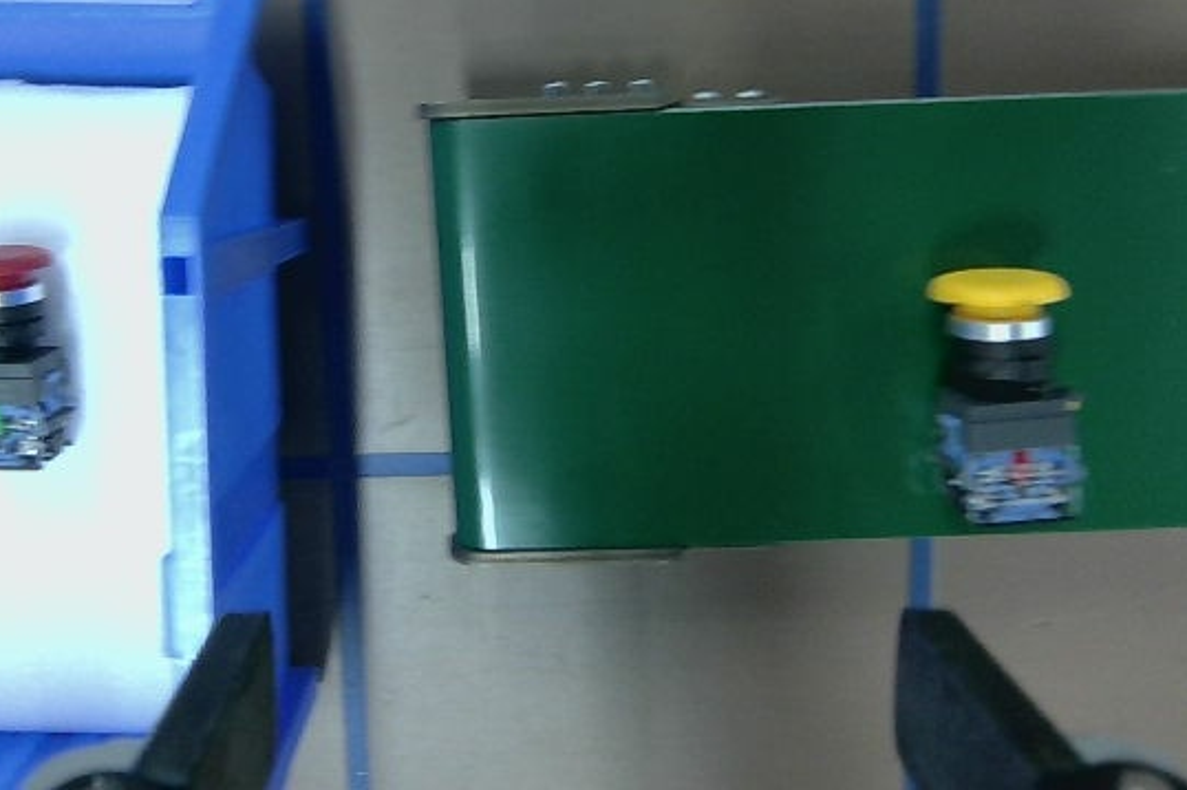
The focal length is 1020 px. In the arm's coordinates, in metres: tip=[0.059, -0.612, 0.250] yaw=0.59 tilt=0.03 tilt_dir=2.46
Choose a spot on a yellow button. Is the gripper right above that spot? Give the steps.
Yellow button: pixel (991, 294)
Where the gripper would land: (561, 385)
Error right in the picture ≈ 0.139 m
Error up in the picture ≈ 0.030 m
Picture right, in the arm's axes = (cos(yaw), sin(yaw)) = (cos(0.59), sin(0.59)) = (0.831, 0.556)
Picture up, in the arm's axes = (-sin(yaw), cos(yaw)) = (-0.556, 0.831)
Move = error right × picture right + error up × picture up = 0.139 × (0.831, 0.556) + 0.030 × (-0.556, 0.831) = (0.099, 0.102) m
Target = tip + move = (0.059, -0.612) + (0.099, 0.102) = (0.158, -0.510) m
Length of the move = √(0.099² + 0.102²) = 0.142 m
Lined up (within 0.02 m)? 0.142 ≥ 0.02, so no
